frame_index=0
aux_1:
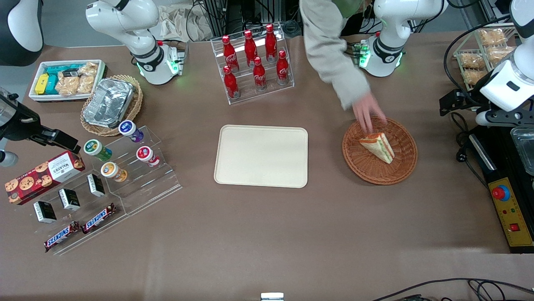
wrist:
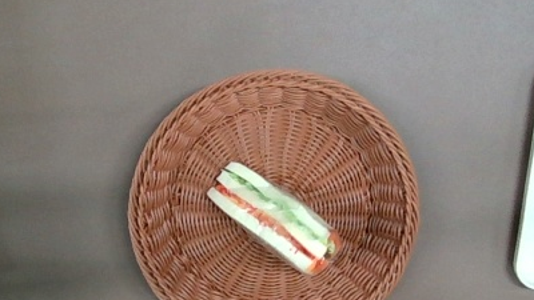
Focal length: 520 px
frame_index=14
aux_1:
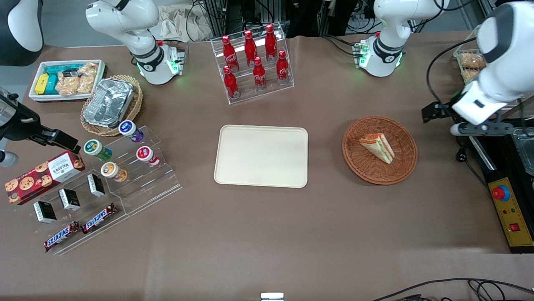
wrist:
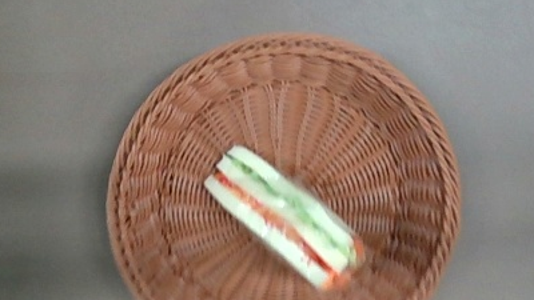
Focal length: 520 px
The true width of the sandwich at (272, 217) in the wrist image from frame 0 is 5.2 centimetres.
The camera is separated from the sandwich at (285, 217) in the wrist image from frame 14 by 38.8 centimetres.
